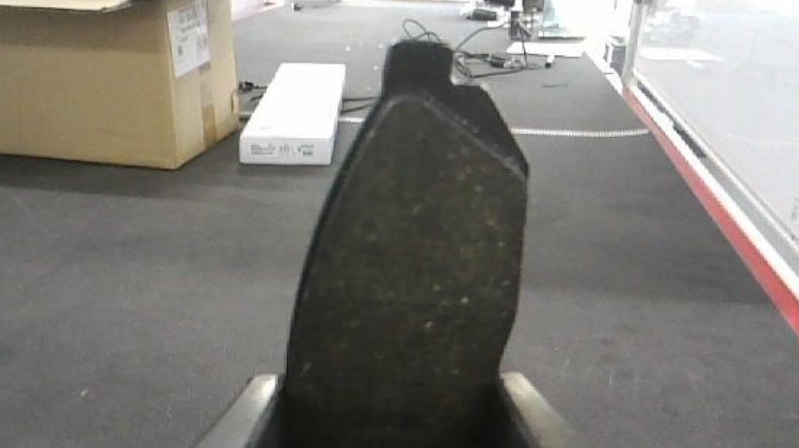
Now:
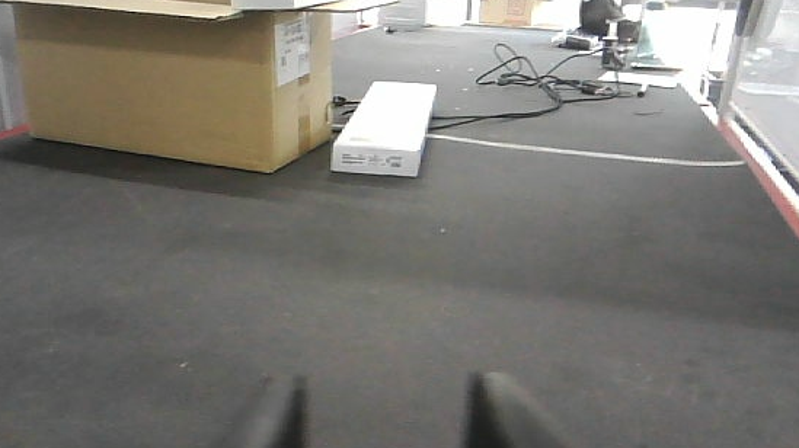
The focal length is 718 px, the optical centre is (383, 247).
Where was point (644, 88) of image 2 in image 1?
[550, 58]
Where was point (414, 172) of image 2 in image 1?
[327, 159]
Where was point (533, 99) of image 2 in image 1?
hidden
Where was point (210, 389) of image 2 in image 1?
[114, 417]
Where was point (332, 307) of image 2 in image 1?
[245, 313]
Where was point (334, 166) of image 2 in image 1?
[243, 158]
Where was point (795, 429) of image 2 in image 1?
[708, 403]
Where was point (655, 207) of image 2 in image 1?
[567, 182]
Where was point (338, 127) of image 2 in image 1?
[246, 115]
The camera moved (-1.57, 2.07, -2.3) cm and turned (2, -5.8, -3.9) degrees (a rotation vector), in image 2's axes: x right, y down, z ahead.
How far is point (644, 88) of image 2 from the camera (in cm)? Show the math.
Same point in image 1: (550, 58)
Lens distortion: small
Without the rotation = (550, 58) rotated by (-2, 5.8, 3.9) degrees = (639, 94)
Disparity in y = 94 - 88 = 6 px, too small to triangulate
Depth ~ 195.7 cm
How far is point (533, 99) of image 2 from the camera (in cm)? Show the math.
Same point in image 1: hidden, so can't triangulate
Depth ~ 182.3 cm
